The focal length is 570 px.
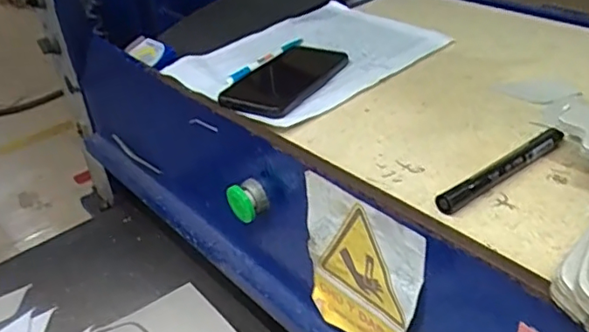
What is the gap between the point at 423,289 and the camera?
428mm

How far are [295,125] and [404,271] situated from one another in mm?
184

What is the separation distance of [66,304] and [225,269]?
0.935 ft

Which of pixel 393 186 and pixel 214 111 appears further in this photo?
pixel 214 111

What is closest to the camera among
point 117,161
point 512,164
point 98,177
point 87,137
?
point 512,164

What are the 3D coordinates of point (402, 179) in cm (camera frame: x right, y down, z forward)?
(8.8, 1.1, 46.6)

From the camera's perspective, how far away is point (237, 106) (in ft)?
1.86

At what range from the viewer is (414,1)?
840mm

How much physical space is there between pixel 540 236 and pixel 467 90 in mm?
224

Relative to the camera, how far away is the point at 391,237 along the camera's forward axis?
17.01 inches

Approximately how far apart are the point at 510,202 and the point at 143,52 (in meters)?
0.58

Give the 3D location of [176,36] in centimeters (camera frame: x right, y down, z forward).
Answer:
(-18.1, -19.8, 86.8)

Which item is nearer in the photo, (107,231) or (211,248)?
(211,248)

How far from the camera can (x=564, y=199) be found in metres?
0.43

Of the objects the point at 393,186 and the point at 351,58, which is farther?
the point at 351,58

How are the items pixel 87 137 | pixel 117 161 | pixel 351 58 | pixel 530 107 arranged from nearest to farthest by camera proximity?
pixel 530 107
pixel 351 58
pixel 117 161
pixel 87 137

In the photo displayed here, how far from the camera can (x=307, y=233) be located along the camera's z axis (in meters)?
0.53

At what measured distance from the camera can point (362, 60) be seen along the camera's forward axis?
65.7 centimetres

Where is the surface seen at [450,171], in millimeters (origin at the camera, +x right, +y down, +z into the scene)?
(129, 5, 469)

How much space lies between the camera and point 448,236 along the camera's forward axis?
1.263 feet

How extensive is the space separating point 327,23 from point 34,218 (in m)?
2.25

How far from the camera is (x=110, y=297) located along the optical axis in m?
0.81

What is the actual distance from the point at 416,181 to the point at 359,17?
1.267 ft
